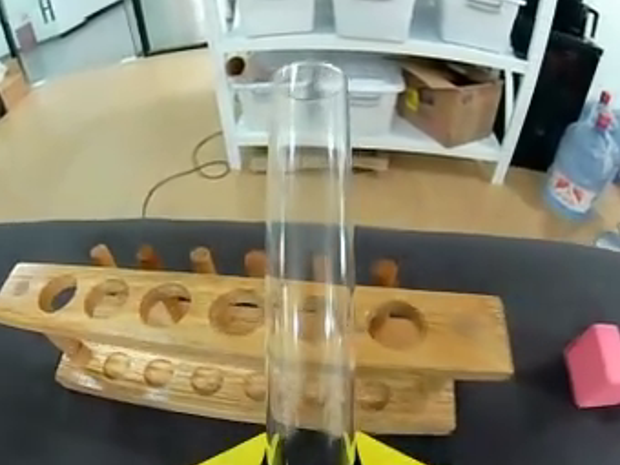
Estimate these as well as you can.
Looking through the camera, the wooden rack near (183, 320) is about 14.0 cm away.
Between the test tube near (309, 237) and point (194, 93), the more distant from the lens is point (194, 93).
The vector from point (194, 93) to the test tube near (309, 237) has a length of 245.4 cm.
